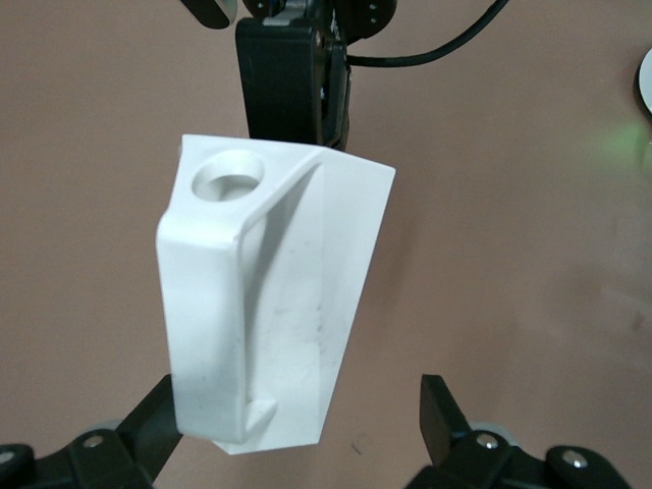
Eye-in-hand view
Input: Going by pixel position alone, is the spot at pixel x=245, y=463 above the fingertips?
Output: no
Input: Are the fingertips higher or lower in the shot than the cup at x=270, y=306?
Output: lower
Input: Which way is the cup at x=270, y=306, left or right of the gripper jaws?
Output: left
